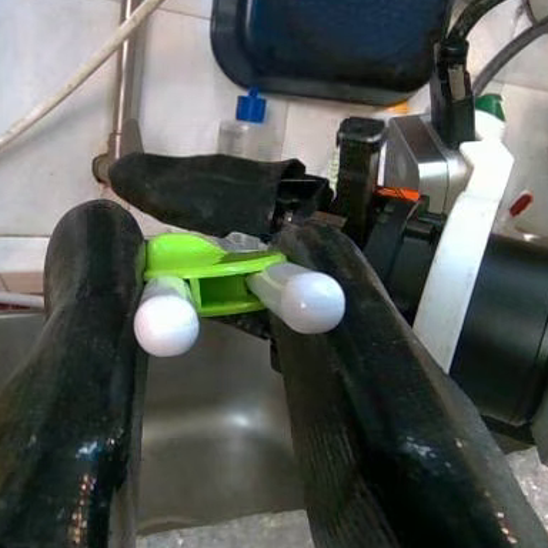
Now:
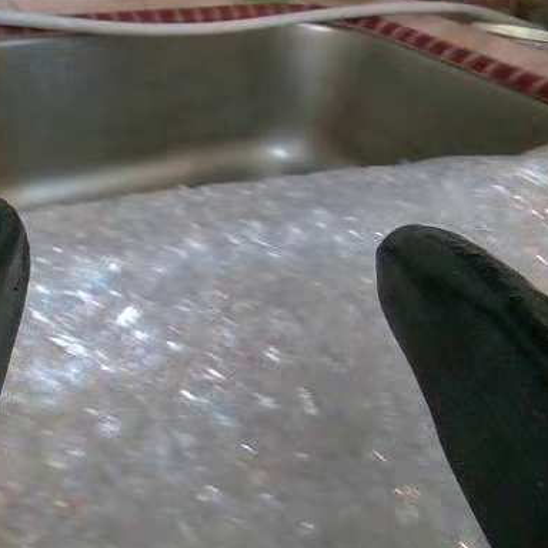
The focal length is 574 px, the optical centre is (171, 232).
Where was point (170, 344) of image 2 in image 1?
out of view
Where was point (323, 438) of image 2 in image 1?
out of view
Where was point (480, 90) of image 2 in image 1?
hidden
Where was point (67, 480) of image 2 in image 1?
out of view
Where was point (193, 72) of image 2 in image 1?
hidden
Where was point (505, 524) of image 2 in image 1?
on the gripper
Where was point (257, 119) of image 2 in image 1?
[220, 386]
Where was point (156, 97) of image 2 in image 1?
hidden
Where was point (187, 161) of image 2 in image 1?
[151, 427]
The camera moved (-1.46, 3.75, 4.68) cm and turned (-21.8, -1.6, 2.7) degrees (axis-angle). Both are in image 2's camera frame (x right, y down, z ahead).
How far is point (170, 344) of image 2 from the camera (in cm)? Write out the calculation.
Match in image 1: out of view, so can't triangulate
Depth by eye ≈ 12.5 cm
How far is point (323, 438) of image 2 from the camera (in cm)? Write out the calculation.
Match in image 1: out of view, so can't triangulate
Depth by eye ≈ 11.3 cm
